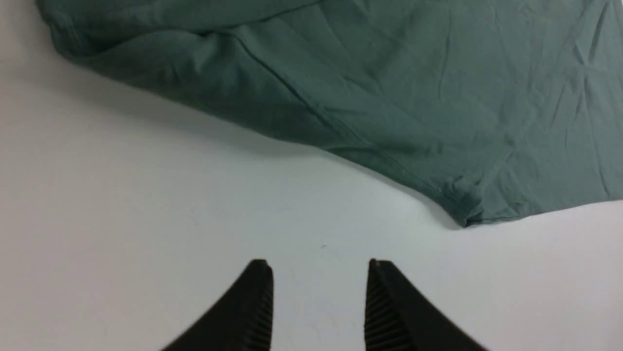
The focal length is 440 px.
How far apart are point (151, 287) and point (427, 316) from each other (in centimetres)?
18.8

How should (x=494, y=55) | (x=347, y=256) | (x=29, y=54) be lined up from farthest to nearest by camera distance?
(x=494, y=55), (x=347, y=256), (x=29, y=54)

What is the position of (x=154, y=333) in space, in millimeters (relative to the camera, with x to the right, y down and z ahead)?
(-84, 81, 234)

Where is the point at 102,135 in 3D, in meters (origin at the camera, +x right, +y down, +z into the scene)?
(-0.113, -0.024, 0.236)

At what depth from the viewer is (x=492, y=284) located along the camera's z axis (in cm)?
37.7

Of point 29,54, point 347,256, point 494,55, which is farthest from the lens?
point 494,55

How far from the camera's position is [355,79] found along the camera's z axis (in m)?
0.316

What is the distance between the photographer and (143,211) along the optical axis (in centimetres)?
24.1

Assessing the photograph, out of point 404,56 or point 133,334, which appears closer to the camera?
point 133,334

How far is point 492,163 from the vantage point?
402mm

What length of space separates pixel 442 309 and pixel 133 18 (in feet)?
0.957

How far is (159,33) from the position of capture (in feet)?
0.701

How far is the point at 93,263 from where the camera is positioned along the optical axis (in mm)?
225

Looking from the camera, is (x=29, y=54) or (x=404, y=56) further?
(x=404, y=56)

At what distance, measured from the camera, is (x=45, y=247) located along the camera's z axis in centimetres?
21.6

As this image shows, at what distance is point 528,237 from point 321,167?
0.231m

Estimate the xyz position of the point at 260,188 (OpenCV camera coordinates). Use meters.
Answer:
(-0.034, 0.005, 0.278)

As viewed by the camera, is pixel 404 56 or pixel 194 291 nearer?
pixel 194 291

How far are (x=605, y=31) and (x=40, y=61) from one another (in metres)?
0.622

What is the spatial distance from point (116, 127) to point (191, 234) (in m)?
0.071

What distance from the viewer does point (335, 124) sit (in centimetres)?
28.9

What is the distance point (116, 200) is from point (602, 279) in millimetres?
481

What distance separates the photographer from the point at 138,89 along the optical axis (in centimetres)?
24.9
